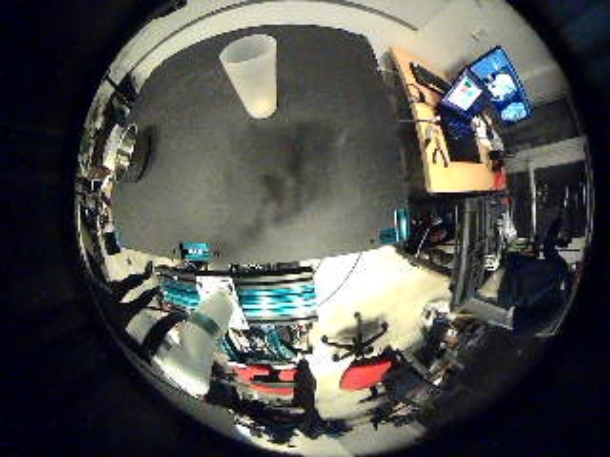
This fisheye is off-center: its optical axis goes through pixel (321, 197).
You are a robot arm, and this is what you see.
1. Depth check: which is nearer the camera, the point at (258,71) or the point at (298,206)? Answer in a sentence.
In this photo, of the point at (258,71) and the point at (298,206), the one closer to the camera is the point at (258,71).
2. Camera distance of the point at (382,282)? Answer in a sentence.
The range from the camera to the point at (382,282) is 1175 millimeters.
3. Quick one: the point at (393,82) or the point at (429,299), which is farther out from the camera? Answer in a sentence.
Between the point at (429,299) and the point at (393,82), the one lying at greater depth is the point at (429,299).
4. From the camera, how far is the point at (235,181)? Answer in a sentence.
Looking through the camera, the point at (235,181) is about 270 millimeters away.
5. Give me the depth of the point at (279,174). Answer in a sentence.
The range from the camera to the point at (279,174) is 297 millimeters.
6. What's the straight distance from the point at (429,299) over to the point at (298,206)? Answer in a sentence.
A straight line from the point at (429,299) to the point at (298,206) would be 2114 millimeters long.
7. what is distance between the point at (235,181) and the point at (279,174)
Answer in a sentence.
The distance separating the point at (235,181) and the point at (279,174) is roughly 100 millimeters.
